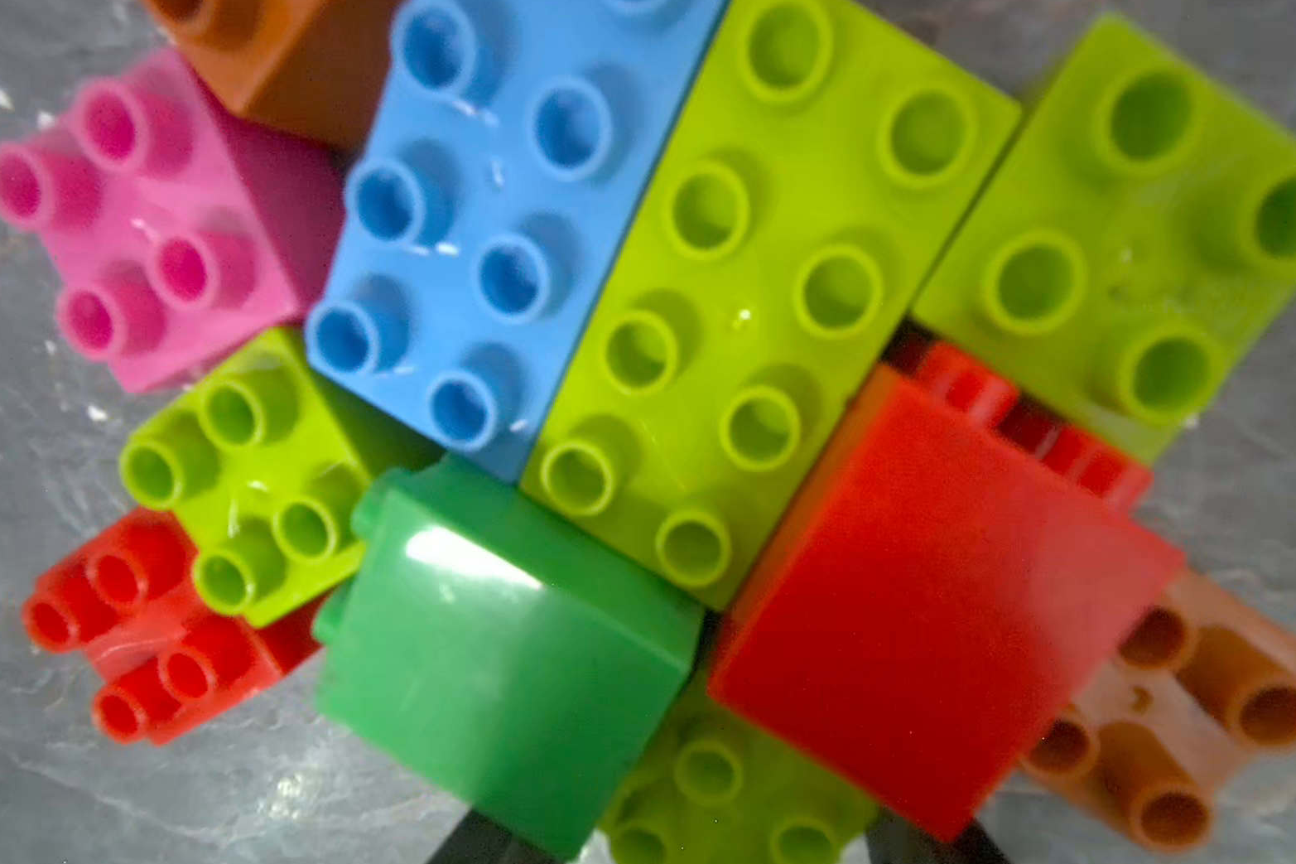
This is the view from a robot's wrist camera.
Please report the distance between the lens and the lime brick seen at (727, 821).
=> 7.5 cm.
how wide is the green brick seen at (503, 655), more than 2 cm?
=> Yes.
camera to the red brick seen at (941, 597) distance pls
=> 5.6 cm.
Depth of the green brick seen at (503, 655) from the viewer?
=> 6.3 cm.
